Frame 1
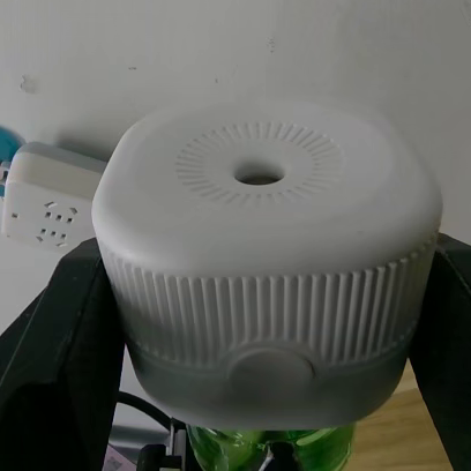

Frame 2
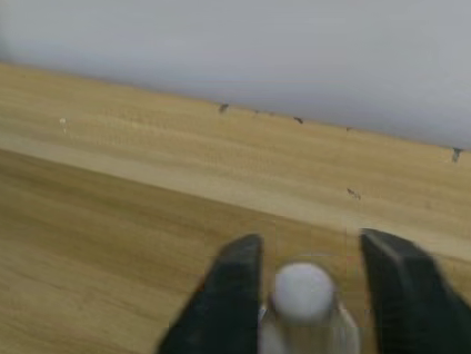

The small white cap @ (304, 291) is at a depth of 88 mm.
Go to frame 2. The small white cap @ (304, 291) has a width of 13 mm.
